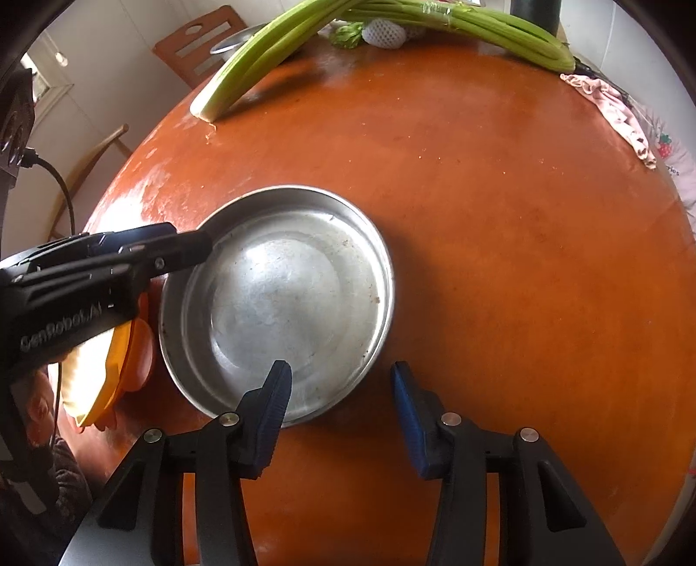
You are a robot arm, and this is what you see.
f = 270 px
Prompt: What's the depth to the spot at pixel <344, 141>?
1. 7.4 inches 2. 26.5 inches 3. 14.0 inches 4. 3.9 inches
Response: 1.

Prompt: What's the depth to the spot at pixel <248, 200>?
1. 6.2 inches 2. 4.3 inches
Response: 1.

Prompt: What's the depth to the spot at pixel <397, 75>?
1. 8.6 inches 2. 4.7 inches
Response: 1.

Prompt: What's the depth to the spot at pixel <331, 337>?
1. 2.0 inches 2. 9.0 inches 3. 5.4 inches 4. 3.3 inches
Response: 3.

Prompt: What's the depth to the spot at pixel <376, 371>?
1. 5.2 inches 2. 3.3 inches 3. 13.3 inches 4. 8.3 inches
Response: 1.

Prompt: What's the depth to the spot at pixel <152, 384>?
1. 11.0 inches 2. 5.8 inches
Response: 2.

